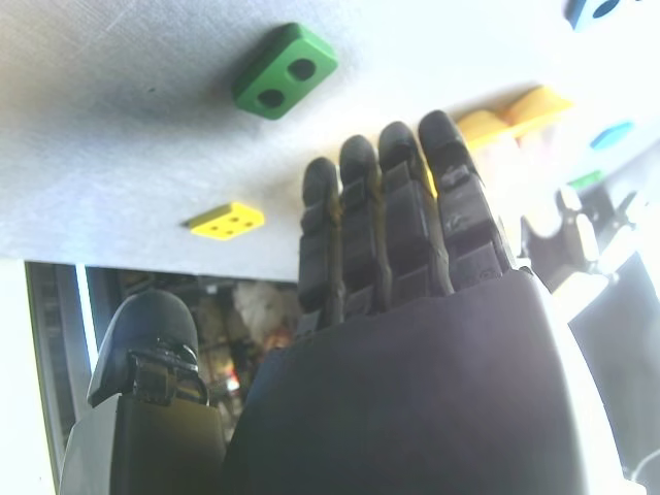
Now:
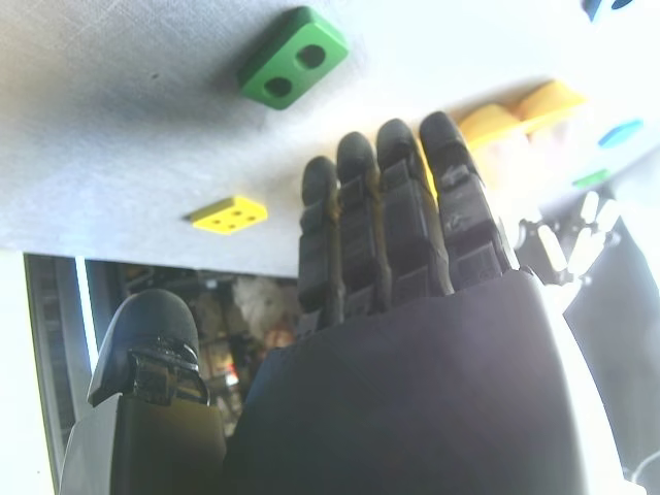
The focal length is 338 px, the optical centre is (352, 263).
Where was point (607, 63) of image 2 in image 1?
[594, 68]
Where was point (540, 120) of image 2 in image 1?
[529, 124]
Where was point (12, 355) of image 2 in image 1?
[14, 361]
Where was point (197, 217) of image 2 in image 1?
[195, 223]
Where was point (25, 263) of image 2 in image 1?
[26, 271]
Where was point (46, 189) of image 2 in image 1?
[48, 198]
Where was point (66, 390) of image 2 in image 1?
[67, 395]
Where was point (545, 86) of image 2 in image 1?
[532, 91]
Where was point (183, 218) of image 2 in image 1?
[181, 224]
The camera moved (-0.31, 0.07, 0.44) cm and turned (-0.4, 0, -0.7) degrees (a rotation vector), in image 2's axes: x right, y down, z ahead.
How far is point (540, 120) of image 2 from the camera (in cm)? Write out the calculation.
In image 1: (529, 124)
Lens distortion: small
With the camera's turn undone = (529, 124) rotated by (0.4, 0, 0.7) degrees = (531, 123)
Shift in x = 531 - 540 = -9 px, too small to triangulate
Depth ≈ 19.5 cm
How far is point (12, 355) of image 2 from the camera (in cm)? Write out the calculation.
In image 1: (14, 361)
Lens distortion: too large to triangulate
Depth ≈ 31.1 cm
